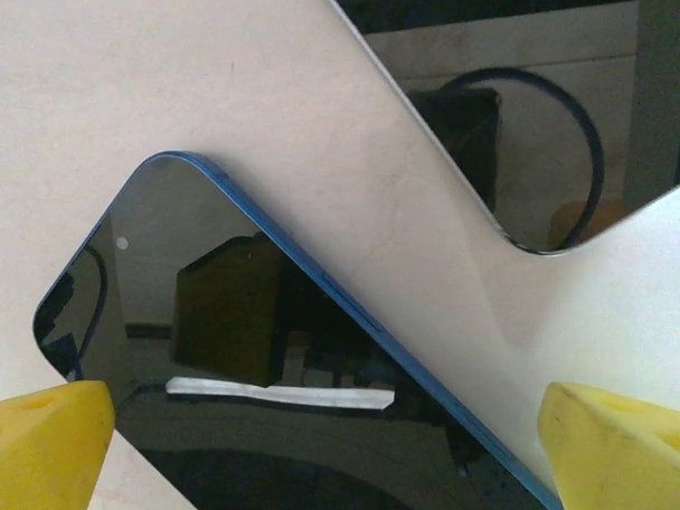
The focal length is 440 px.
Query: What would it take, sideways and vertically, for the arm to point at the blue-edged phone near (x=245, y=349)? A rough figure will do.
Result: 0.02 m left and 0.00 m up
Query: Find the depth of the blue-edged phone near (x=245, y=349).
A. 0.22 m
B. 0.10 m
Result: B
